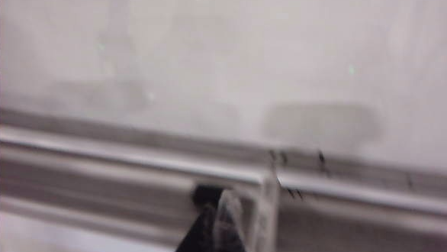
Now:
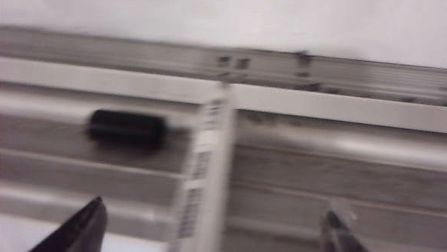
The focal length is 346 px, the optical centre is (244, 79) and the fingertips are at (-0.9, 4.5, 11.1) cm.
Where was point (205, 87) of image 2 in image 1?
[260, 169]
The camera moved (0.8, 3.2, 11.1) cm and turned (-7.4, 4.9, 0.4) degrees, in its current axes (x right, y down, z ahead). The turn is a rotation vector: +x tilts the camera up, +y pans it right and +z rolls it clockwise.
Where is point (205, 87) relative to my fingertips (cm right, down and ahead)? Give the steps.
Same point in image 1: (260, 169)
Lens distortion: small
Without the rotation = (260, 169) rotated by (7.4, -4.9, -0.4) degrees = (231, 123)
Shift in y = 123 - 87 = 36 px
Pixels from centre = 123 - 79 = 44 px
Depth = (focal length * move down - pixels from centre * move ahead) / shift = (346 * 3.2 - 44 * 11.1) / 36 = (1107.2 - 488.4) / 36 = 618.8 / 36 = 17.2 cm
Right of the camera = (x - centre x) * depth / focal length = (205 - 244) * 17.2 / 346 = -1.9 cm
Down from the camera = (y - centre y) * depth / focal length = (87 - 79) * 17.2 / 346 = 0.4 cm
Offset = (right, down, depth) - fingertips = (-1.9, 0.4, 17.2) - (-0.9, 4.5, 11.1) = (-1.0, -4.1, 6.1) cm
Would closing now pinch that exact spot? no
